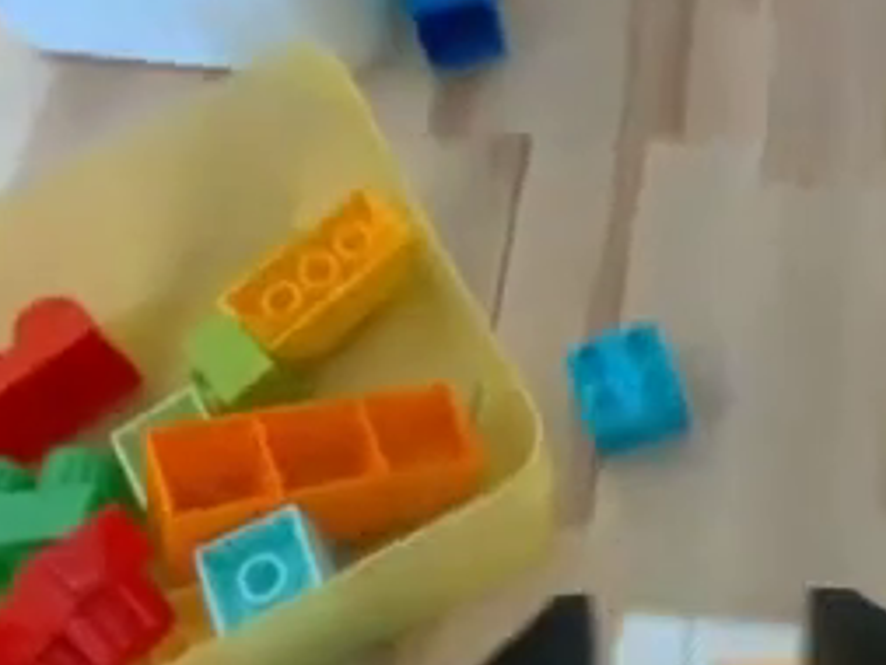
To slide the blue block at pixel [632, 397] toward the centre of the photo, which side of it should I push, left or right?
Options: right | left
right
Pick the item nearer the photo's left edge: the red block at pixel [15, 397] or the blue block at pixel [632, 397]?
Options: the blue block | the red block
the red block
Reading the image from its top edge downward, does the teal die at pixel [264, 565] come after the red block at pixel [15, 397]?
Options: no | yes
yes
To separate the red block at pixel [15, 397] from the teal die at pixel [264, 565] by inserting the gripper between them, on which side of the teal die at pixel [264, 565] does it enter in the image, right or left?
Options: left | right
left
